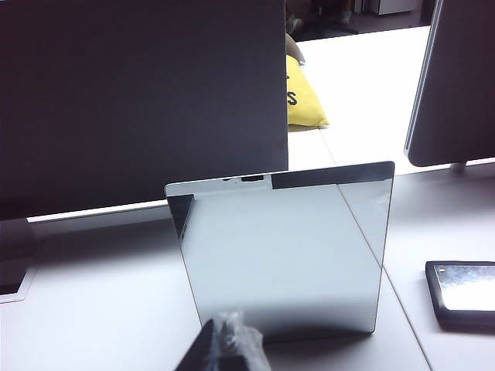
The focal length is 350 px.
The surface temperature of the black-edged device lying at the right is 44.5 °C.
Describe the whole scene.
A white desktop holds a shiny, reflective square panel in the middle, with large dark panels standing to its upper left and upper right. A black-edged device with a bright face lies at the right, and a yellow item with dark lettering sits in the background. The tip of a gripper shows at the bottom edge.
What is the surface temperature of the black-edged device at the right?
44.5 °C
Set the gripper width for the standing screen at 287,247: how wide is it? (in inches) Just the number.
7.7
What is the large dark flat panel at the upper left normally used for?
Displaying images from a computer
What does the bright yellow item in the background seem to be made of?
It seems to be made of soft fabric.
